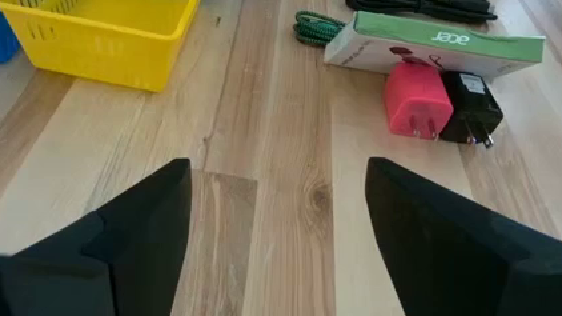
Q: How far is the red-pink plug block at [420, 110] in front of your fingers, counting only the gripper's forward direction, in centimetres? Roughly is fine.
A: 16 centimetres
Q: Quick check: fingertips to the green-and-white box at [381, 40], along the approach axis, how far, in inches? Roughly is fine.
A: 6 inches
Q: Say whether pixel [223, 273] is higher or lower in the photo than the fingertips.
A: lower
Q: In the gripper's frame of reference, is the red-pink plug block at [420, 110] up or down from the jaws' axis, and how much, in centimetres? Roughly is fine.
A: down 4 centimetres
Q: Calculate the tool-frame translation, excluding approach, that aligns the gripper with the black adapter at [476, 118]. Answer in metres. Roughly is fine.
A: right 0.14 metres, down 0.05 metres
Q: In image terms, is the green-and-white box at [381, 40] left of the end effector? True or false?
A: false
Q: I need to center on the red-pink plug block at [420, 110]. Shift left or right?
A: right
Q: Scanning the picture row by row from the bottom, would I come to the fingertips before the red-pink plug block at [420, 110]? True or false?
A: true
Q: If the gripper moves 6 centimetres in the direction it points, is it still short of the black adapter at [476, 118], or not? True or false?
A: true
